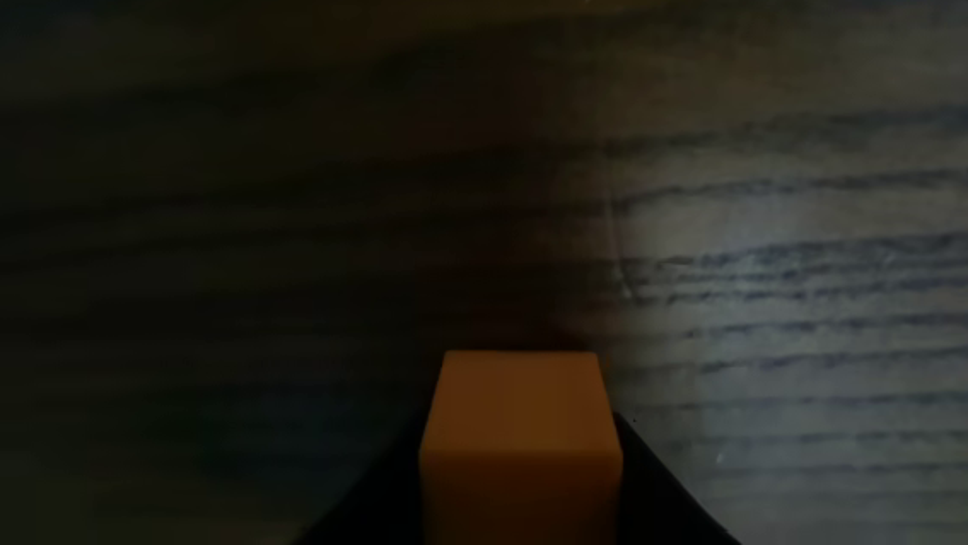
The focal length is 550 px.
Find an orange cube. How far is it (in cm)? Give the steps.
Location: (521, 453)
Opposite edges: (422, 447), (618, 447)
Size in the image = 618 - 422 = 196 px
Actual size ~ 2.6 cm
Depth = focal length * actual size / size in the image = 550 * 2.6 / 196 = 7.3 cm
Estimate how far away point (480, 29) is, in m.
0.080
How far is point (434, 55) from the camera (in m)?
0.081
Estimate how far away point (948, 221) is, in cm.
9.0
